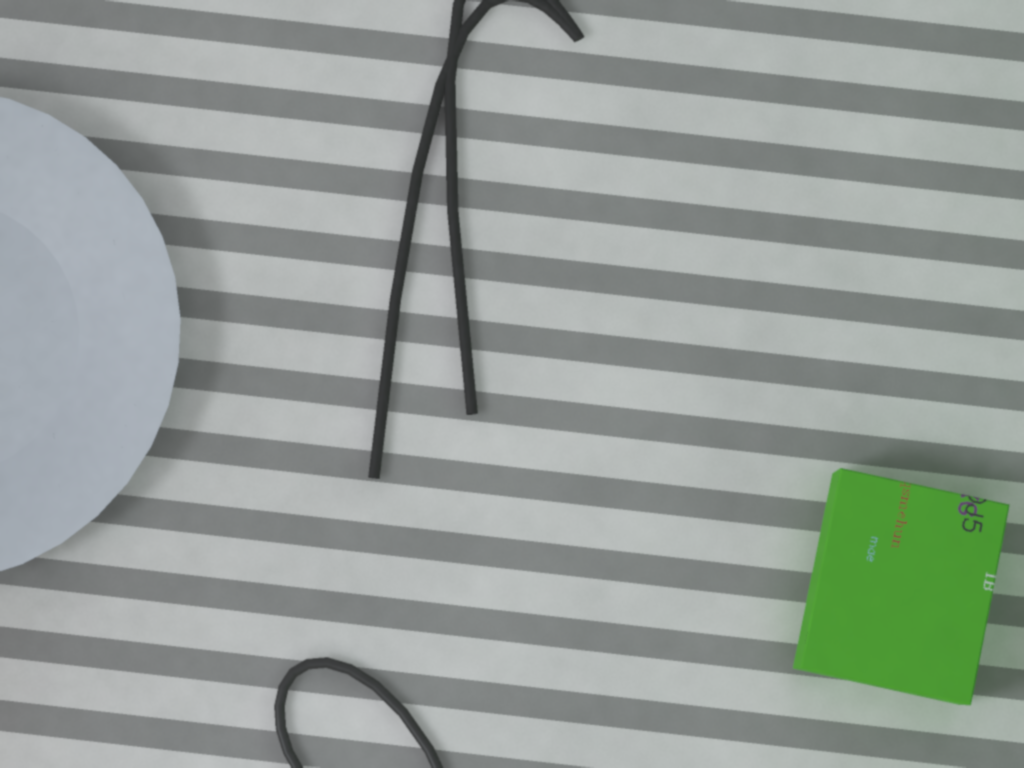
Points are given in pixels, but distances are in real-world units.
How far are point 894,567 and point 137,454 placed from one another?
0.319m

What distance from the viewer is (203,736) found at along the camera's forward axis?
1.021 m

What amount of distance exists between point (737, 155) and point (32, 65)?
0.310 m

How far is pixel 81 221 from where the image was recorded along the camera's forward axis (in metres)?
1.037

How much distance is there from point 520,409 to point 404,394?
5.0 centimetres

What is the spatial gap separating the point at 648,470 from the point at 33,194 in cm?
29.0

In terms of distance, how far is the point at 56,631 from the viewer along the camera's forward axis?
3.367 feet

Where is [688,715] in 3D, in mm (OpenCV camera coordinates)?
(75, 140, 1022)

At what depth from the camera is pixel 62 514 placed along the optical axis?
1.016m

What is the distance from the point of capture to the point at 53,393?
103.5cm

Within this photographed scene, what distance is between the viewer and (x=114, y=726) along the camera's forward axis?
3.351ft

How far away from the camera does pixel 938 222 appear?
1.048 meters

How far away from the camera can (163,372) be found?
1.022 m

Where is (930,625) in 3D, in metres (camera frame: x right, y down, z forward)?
(0.173, 0.100, 0.998)
